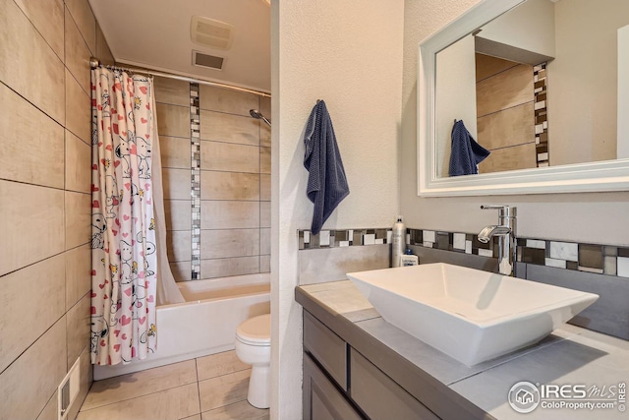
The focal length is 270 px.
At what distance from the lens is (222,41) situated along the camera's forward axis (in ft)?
6.81

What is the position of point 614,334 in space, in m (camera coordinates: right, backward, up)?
(0.74, -0.68, -0.31)

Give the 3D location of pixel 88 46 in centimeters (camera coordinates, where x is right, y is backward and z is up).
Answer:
(-139, -170, 101)

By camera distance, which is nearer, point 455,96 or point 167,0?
point 455,96

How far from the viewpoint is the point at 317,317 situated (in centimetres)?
96

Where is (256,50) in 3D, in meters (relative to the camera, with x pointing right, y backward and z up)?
(-0.47, -2.19, 1.27)

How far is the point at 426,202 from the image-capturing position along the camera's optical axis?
4.06 ft

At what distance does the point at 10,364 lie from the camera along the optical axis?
3.00 feet

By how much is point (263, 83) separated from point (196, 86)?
65 cm

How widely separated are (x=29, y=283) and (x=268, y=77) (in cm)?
235

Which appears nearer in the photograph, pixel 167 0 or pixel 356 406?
pixel 356 406

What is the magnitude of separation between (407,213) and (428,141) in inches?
13.7

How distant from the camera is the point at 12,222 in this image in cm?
95

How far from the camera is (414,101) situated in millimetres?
1297

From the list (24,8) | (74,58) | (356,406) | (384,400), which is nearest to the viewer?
(384,400)

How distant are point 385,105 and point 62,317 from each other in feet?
6.10

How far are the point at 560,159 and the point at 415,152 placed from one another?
1.85 feet

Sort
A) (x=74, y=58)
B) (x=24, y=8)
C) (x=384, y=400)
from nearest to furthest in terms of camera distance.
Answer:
(x=384, y=400), (x=24, y=8), (x=74, y=58)

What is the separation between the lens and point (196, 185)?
2.67m

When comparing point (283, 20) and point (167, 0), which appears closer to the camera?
point (283, 20)

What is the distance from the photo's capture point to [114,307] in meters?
1.73

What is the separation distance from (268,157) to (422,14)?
208 centimetres

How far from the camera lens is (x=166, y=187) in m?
2.56
